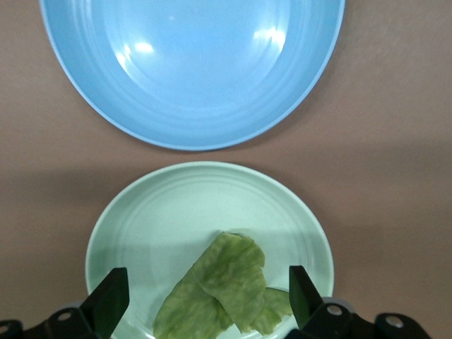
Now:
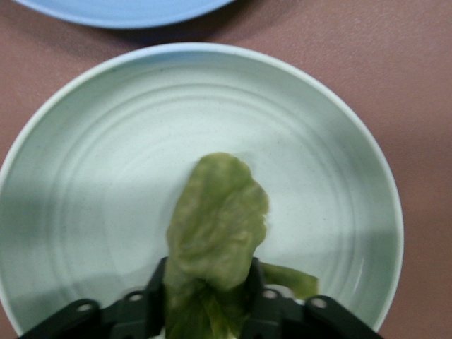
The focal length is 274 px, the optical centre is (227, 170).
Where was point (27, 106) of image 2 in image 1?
[110, 174]
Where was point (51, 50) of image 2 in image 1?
[130, 143]
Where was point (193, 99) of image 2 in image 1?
[215, 186]
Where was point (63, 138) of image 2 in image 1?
[135, 201]
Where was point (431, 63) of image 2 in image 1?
[368, 175]
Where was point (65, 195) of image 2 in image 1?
[130, 232]
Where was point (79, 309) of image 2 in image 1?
on the gripper
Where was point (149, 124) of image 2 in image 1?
[186, 196]
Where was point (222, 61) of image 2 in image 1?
[235, 171]
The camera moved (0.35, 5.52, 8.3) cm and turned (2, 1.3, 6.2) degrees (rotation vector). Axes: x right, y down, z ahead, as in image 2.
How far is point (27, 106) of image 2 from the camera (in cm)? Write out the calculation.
In image 1: (110, 174)
Lens distortion: small
With the camera's turn undone = (110, 174) rotated by (-2, -1.3, -6.2) degrees = (104, 197)
Disparity in y = 197 - 106 = 91 px
Pixels from centre = 197 - 170 = 27 px
Depth = (focal length * move down - pixels from centre * move ahead) / disparity = (274 * 5.52 - 27 * 8.3) / 91 = (1512.48 - 224.1) / 91 = 1288.38 / 91 = 14.2 cm
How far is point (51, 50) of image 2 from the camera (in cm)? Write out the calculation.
In image 1: (130, 143)
Lens distortion: small
With the camera's turn undone = (130, 143) rotated by (-2, -1.3, -6.2) degrees = (121, 163)
Disparity in y = 163 - 50 = 113 px
Pixels from centre = 163 - 170 = -7 px
Depth = (focal length * move down - pixels from centre * move ahead) / disparity = (274 * 5.52 - (-7) * 8.3) / 113 = (1512.48 - (-58.1)) / 113 = 1570.58 / 113 = 13.9 cm
